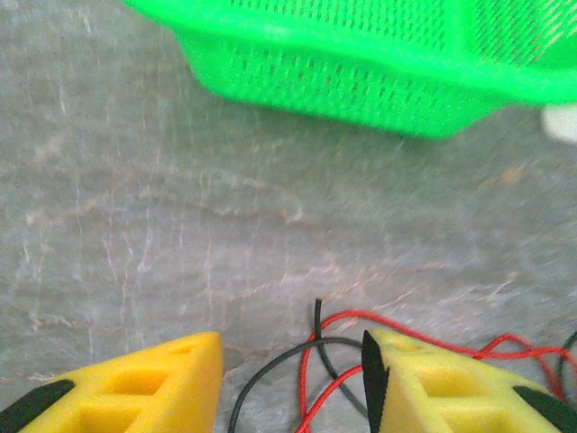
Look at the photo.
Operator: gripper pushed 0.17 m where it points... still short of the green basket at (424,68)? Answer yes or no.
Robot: No
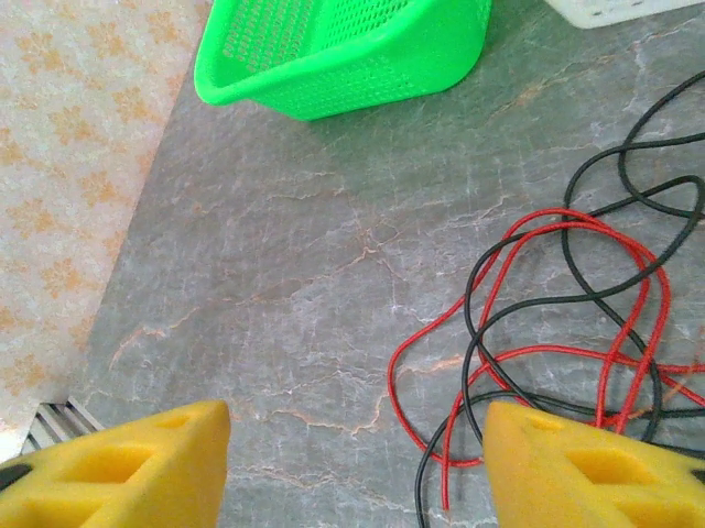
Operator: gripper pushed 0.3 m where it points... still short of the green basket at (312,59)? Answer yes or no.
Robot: No
